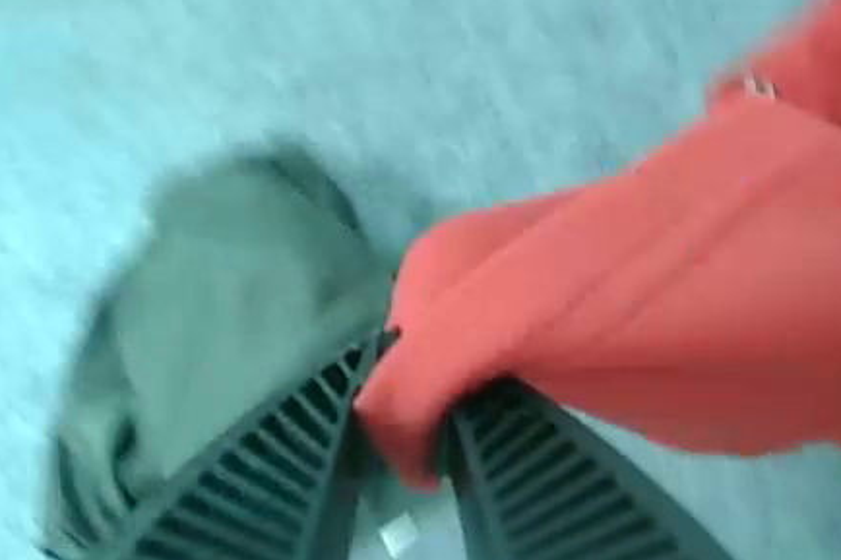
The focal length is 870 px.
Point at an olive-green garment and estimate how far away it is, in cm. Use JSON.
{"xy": [256, 276], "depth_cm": 27.8}
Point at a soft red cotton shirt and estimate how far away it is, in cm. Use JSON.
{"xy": [636, 285], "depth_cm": 12.2}
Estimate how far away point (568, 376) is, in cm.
12.5
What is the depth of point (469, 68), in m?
0.365
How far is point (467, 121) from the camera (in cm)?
35.8
